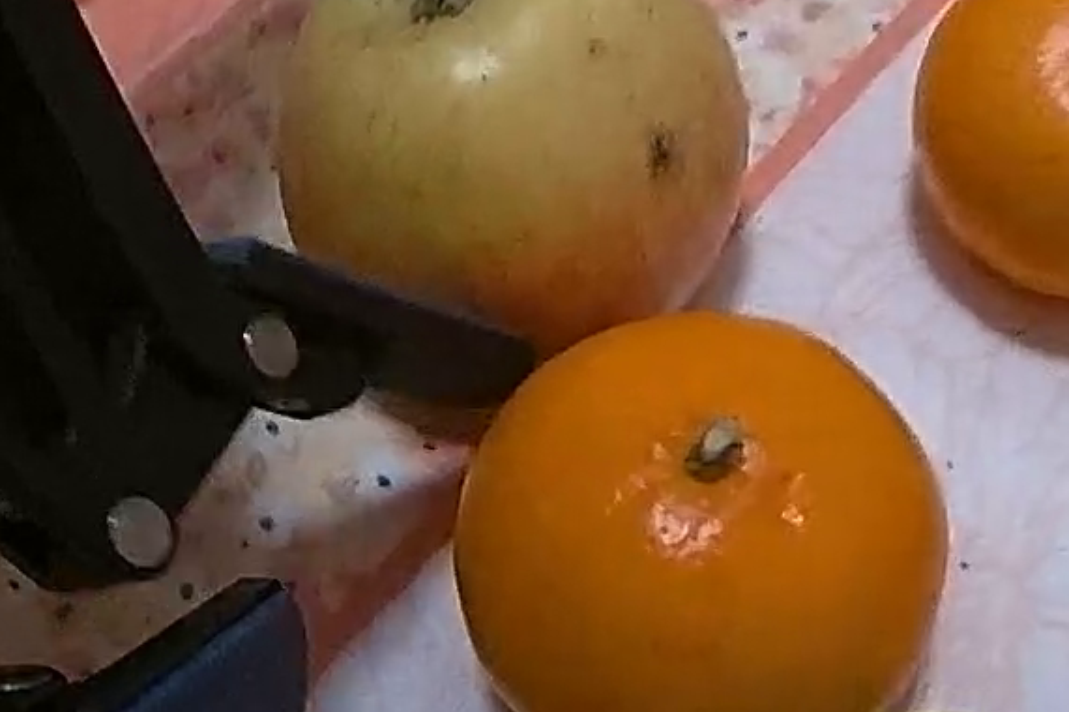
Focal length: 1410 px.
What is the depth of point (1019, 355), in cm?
22.4
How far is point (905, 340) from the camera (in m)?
0.226
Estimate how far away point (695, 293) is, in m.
0.213
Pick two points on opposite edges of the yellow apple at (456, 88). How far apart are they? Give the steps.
True size ≈ 6.9 cm
Endpoints: (304, 26), (739, 204)
Size in the image = √((739 - 304)² + (204 - 26)²) = 470 px
